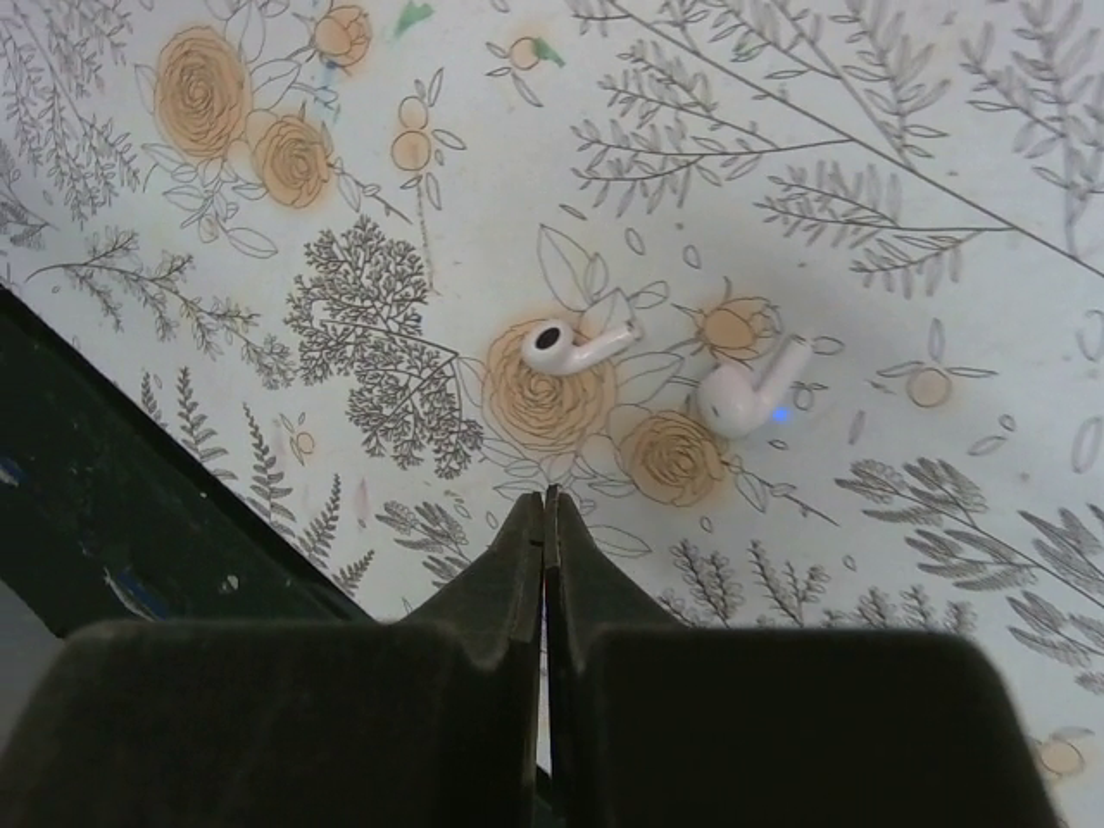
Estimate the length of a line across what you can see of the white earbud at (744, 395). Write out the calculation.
Physical size: about 2.5 cm
Edge pixels: (699, 412), (796, 377)
Size in pixels = sqrt((796 - 699)^2 + (412 - 377)^2) = 103 px
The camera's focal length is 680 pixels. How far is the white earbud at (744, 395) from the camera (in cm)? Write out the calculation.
Depth = focal length * physical size / size in pixels = 680 * 2.5 / 103 = 16.5 cm
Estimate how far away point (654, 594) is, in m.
0.196
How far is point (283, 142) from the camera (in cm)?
20.8
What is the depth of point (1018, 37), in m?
0.140
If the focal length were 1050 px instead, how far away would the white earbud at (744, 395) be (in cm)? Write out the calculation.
Depth = focal length * physical size / size in pixels = 1050 * 2.5 / 103 = 25.5 cm
